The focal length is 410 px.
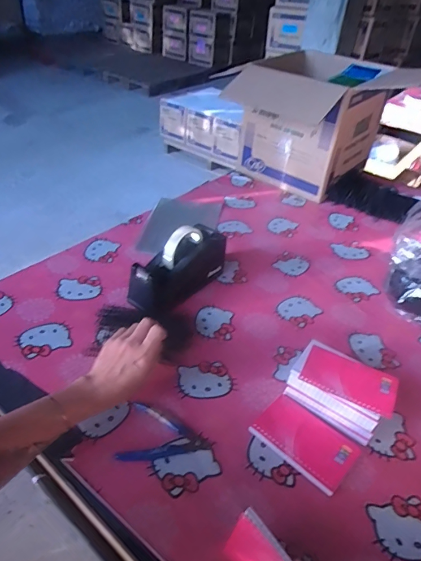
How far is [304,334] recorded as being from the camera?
74.2cm

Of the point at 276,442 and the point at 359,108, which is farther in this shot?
the point at 359,108

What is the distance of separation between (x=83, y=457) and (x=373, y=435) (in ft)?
1.321

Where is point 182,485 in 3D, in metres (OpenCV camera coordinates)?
(-0.035, 0.258, 0.506)

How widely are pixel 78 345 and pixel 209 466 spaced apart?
11.57 inches

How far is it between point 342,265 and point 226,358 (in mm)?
402

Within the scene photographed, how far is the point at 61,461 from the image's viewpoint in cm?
50.5

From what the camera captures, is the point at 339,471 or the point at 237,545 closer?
the point at 237,545

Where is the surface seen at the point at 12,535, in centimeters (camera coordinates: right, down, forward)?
(-60.1, 77.4, 119.7)

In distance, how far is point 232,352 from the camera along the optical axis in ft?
2.260

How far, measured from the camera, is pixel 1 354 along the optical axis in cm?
64.3

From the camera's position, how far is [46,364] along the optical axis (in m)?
0.636

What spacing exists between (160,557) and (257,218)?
803mm

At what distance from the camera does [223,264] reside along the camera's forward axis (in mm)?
870

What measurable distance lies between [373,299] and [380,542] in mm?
470

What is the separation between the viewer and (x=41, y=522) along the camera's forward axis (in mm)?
1227

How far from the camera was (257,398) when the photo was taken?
618 mm

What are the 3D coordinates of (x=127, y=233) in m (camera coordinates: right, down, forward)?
(-0.196, -0.111, 0.962)

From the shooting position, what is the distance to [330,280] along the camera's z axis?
0.879 m

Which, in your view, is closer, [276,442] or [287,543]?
[287,543]

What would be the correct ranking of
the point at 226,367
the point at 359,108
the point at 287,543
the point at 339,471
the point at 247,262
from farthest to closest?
1. the point at 359,108
2. the point at 247,262
3. the point at 226,367
4. the point at 339,471
5. the point at 287,543

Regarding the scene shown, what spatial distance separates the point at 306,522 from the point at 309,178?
0.882 meters

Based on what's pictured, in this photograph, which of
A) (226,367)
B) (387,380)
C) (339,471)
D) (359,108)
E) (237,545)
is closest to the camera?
(237,545)
